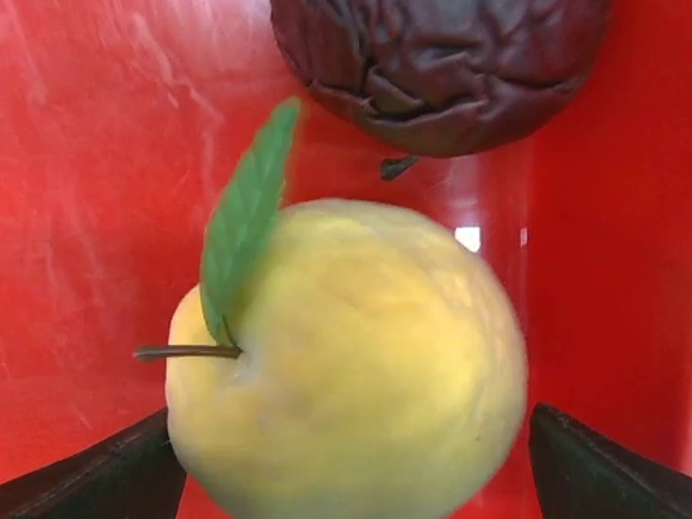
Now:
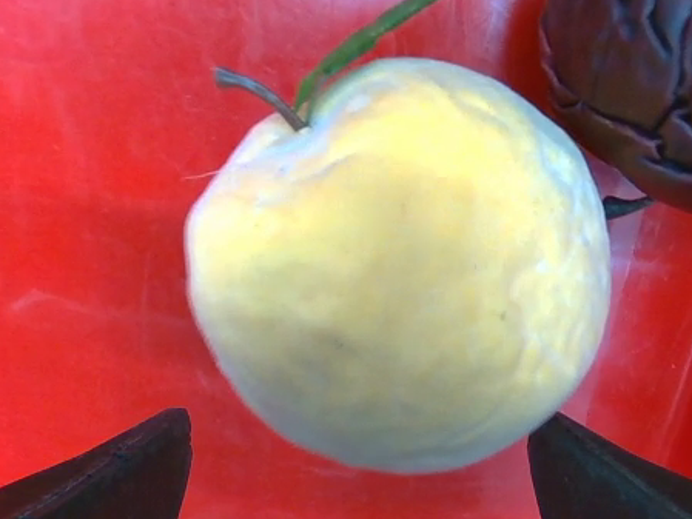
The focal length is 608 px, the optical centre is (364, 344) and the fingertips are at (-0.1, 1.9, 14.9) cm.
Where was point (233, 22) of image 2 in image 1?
[11, 69]
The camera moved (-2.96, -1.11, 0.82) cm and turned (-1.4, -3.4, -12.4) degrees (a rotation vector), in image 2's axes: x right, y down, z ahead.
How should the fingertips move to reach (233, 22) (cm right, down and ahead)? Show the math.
Match in image 1: (11, 69)
Lens distortion: small
With the camera's turn undone = (11, 69) rotated by (1.4, 3.4, 12.4) degrees = (120, -6)
Disparity in x = 120 - 233 = -113 px
Pixels from centre = 120 - 364 = -244 px
Depth = (focal length · move right - pixels from centre · move ahead) / disparity = (608 · (-2.96) - (-244) · 0.82) / (-113) = (-1799.68 - (-200.08)) / (-113) = -1599.6 / (-113) = 14.2 cm
Right of the camera = (x - centre x) · depth / focal length = (233 - 364) · 14.2 / 608 = -3.1 cm
Down from the camera = (y - centre y) · depth / focal length = (22 - 344) · 14.2 / 608 = -7.5 cm
Offset = (right, down, depth) - fingertips = (-3.1, -7.5, 14.2) - (-0.1, 1.9, 14.9) = (-3.0, -9.4, -0.7) cm
Between the fingers? no
